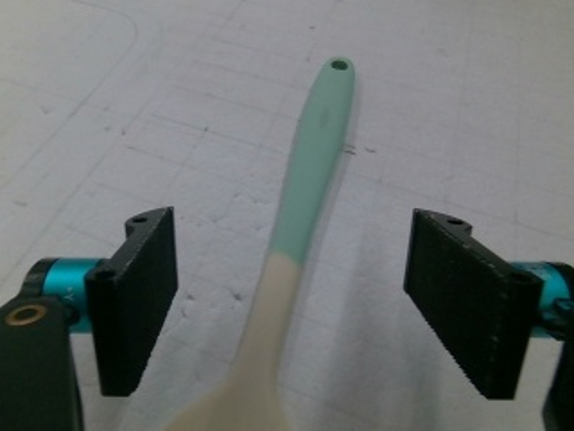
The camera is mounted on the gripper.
- what's the gap in depth from the spot at 226,293 to the spot at 20,26
- Seen from the camera, the spot at 20,26 lies further off than the spot at 226,293 by about 6.9 cm.
- Give the depth of the spot at 300,286 relative to the camera.
- The camera is separated from the spot at 300,286 by 12.3 cm.
- how far is the spot at 330,189 from the spatula located at 305,207 in real life
- The distance separating the spatula located at 305,207 and the spot at 330,189 is roughly 1.5 cm.
